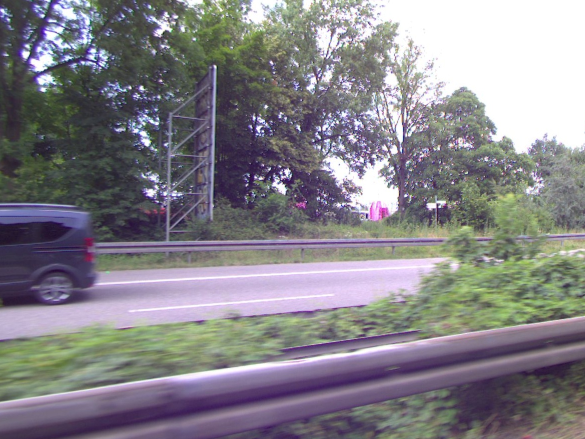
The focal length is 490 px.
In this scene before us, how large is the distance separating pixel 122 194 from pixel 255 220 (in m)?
5.12

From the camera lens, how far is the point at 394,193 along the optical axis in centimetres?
4704

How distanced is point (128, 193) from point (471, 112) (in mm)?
34470

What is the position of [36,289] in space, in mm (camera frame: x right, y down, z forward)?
(-4632, 1218, 9678)

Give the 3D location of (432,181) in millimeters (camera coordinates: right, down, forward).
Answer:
(13902, -3616, 47601)

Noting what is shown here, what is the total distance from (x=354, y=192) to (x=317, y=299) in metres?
21.1

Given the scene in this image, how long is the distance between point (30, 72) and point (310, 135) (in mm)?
13132

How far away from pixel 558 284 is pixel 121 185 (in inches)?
649

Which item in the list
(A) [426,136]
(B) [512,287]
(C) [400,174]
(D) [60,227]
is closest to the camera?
(B) [512,287]

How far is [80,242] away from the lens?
9.94 metres

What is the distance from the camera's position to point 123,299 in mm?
10107

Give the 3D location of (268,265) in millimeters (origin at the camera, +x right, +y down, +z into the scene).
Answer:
(-706, 1348, 15295)

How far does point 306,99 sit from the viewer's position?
24.5 m

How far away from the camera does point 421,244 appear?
2139cm

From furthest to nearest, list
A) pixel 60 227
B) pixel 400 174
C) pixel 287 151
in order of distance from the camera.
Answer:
pixel 400 174, pixel 287 151, pixel 60 227

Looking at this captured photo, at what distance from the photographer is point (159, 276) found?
413 inches

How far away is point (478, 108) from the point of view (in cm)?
4279

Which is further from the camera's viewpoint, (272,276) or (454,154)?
(454,154)

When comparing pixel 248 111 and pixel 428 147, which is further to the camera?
pixel 428 147

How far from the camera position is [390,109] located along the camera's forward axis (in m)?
48.2

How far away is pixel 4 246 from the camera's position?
9.41 metres

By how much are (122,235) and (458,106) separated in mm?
41148

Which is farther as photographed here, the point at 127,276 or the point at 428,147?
the point at 428,147
